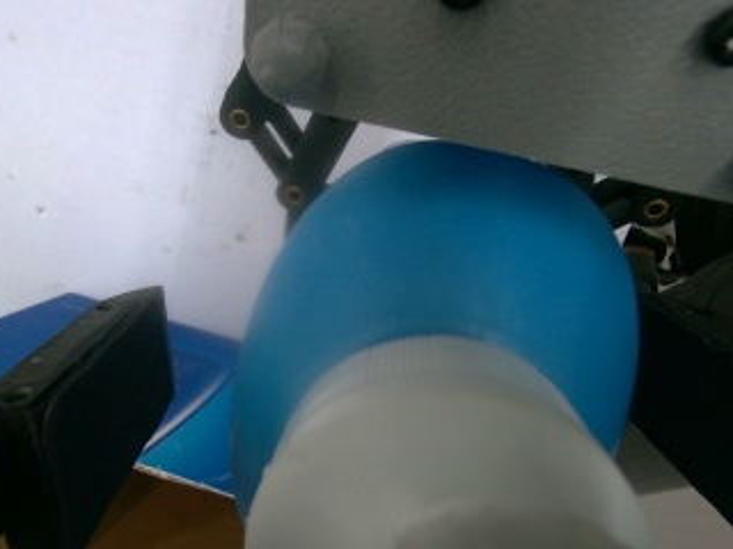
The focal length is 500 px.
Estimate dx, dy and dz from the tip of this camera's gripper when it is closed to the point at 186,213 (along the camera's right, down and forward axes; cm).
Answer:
(-13.7, -5.2, 24.6)

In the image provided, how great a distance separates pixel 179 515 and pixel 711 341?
351 mm

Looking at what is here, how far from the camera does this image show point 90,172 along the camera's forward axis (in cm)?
35.6

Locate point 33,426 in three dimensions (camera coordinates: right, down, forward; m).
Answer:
(-0.048, 0.022, 0.069)

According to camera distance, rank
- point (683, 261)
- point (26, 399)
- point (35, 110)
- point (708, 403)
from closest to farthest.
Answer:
1. point (26, 399)
2. point (708, 403)
3. point (35, 110)
4. point (683, 261)

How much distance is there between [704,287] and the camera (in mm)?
515

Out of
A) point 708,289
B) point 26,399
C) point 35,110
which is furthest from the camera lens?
point 708,289

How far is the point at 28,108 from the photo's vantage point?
1.138ft

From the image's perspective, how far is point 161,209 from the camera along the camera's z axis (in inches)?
14.18

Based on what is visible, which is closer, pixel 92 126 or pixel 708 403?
pixel 708 403

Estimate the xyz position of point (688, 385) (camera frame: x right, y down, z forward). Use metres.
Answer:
(0.060, 0.021, 0.096)

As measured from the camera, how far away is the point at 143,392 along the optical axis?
10.2cm

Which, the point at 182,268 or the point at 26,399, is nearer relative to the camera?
the point at 26,399

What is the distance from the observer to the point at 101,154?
0.35 meters

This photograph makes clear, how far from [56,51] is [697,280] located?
0.61m

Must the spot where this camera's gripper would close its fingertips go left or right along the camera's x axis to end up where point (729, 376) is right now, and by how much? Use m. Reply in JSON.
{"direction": "right", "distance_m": 0.058}

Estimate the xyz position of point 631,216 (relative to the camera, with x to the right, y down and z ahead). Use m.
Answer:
(0.055, -0.012, 0.106)

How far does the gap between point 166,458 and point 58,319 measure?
16.1 centimetres

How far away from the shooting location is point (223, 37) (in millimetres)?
331

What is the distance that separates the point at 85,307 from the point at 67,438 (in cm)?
32.7

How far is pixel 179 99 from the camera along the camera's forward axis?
0.34 m

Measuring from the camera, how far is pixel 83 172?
356mm

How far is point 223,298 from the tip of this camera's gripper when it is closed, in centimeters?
28.4

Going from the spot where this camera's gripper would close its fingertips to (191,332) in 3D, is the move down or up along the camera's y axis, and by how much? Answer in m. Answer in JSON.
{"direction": "down", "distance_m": 0.036}

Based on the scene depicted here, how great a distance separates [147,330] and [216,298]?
0.28 metres

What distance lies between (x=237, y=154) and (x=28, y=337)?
7.04 inches

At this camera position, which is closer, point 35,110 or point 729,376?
point 729,376
